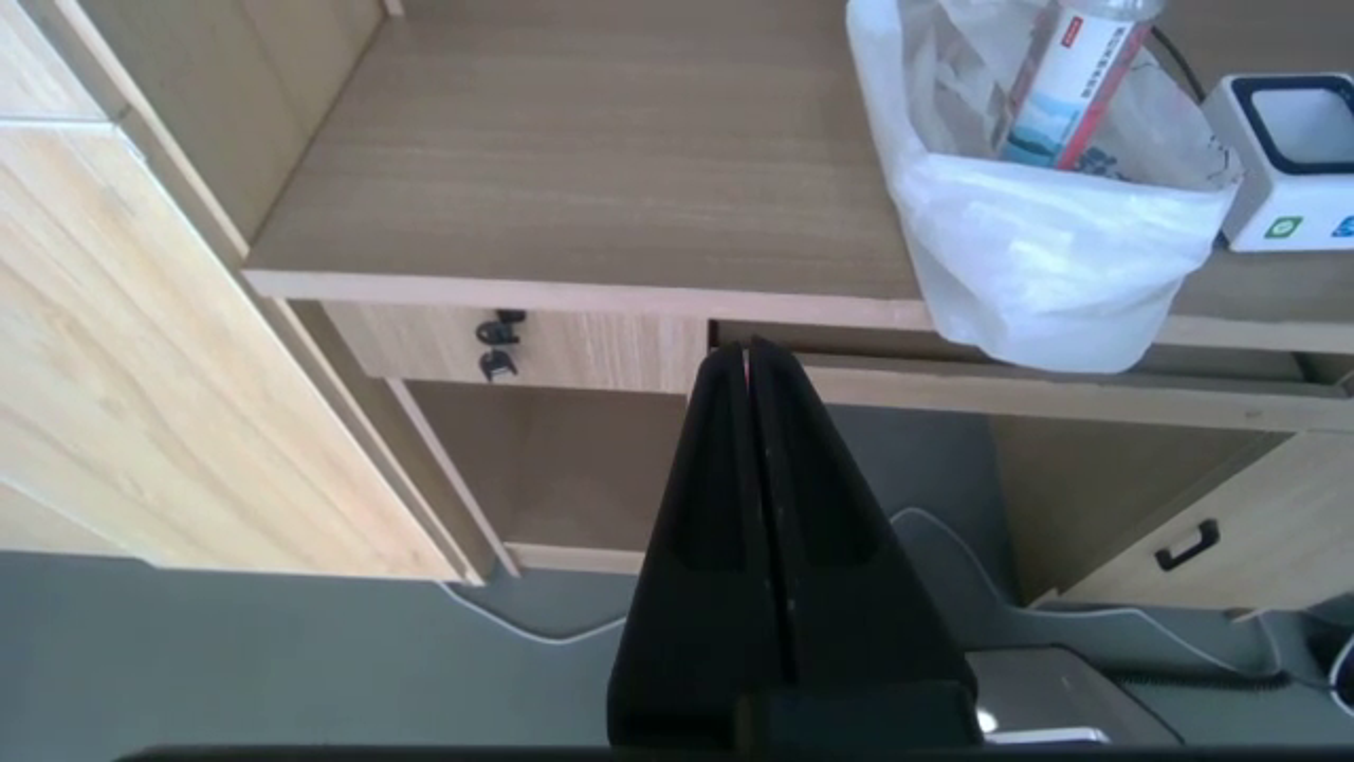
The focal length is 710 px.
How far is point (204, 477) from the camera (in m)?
0.76
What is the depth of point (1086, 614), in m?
1.04
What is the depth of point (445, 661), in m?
1.02
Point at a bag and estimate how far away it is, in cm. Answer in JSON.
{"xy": [1054, 252], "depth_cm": 38.1}
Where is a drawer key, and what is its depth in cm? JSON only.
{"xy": [1211, 536], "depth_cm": 72.7}
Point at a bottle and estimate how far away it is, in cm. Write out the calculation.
Position in the image: (1054, 85)
Edges: (1030, 51), (1112, 96)
Size in the image = sqrt((1112 - 1030)^2 + (96 - 51)^2) = 94 px
True size: about 5.5 cm
Distance from the camera = focal length * true size / size in the image = 710 * 5.5 / 94 = 41.5 cm
